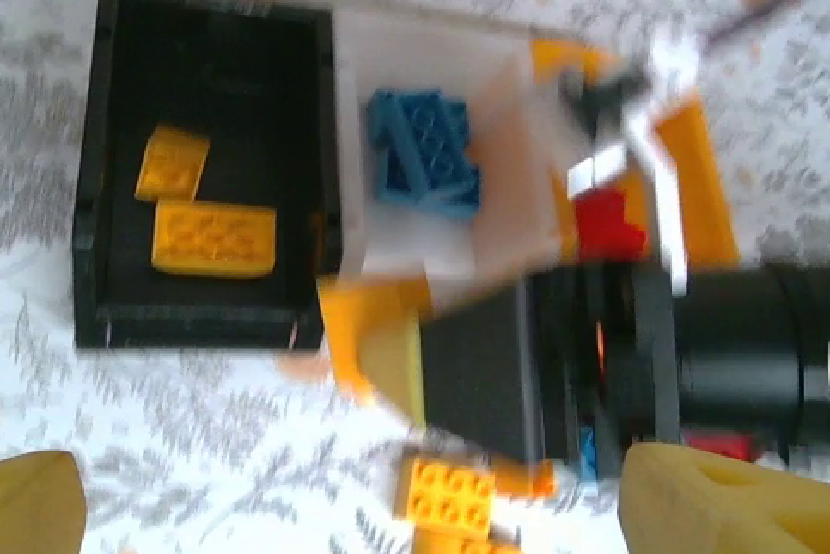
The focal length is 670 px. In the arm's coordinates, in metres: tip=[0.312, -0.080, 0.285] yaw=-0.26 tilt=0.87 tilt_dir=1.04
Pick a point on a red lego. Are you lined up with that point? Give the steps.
Red lego: pixel (609, 222)
Where the gripper would land if lowered vertically: (188, 491)
Error right in the image ≈ 0.223 m
Error up in the image ≈ 0.143 m
Image right, in the arm's axes = (cos(yaw), sin(yaw)) = (cos(-0.26), sin(-0.26)) = (0.966, -0.257)
Image up, in the arm's axes = (-sin(yaw), cos(yaw)) = (0.257, 0.966)
Move = error right * image right + error up * image up = 0.223 * (0.966, -0.257) + 0.143 * (0.257, 0.966) = (0.252, 0.081) m
New position = tip + move = (0.312, -0.080) + (0.252, 0.081) = (0.564, 0.001) m
Distance to move = sqrt(0.252^2 + 0.081^2) = 0.265 m
Lined up (within 0.02 m)? 0.265 >= 0.02, so no
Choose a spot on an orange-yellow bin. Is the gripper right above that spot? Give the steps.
Orange-yellow bin: pixel (703, 181)
Where the gripper would land if lowered vertically: (188, 491)
Error right in the image ≈ 0.286 m
Error up in the image ≈ 0.172 m
Image right, in the arm's axes = (cos(yaw), sin(yaw)) = (cos(-0.26), sin(-0.26)) = (0.966, -0.257)
Image up, in the arm's axes = (-sin(yaw), cos(yaw)) = (0.257, 0.966)
Move = error right * image right + error up * image up = 0.286 * (0.966, -0.257) + 0.172 * (0.257, 0.966) = (0.320, 0.093) m
New position = tip + move = (0.312, -0.080) + (0.320, 0.093) = (0.632, 0.013) m
Distance to move = sqrt(0.320^2 + 0.093^2) = 0.333 m
Lined up (within 0.02 m)? 0.333 >= 0.02, so no
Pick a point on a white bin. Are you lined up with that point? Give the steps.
White bin: pixel (385, 50)
Where the gripper would land if lowered vertically: (188, 491)
Error right in the image ≈ 0.088 m
Error up in the image ≈ 0.234 m
Image right, in the arm's axes = (cos(yaw), sin(yaw)) = (cos(-0.26), sin(-0.26)) = (0.966, -0.257)
Image up, in the arm's axes = (-sin(yaw), cos(yaw)) = (0.257, 0.966)
Move = error right * image right + error up * image up = 0.088 * (0.966, -0.257) + 0.234 * (0.257, 0.966) = (0.145, 0.203) m
New position = tip + move = (0.312, -0.080) + (0.145, 0.203) = (0.457, 0.123) m
Distance to move = sqrt(0.145^2 + 0.203^2) = 0.249 m
Lined up (within 0.02 m)? 0.249 >= 0.02, so no
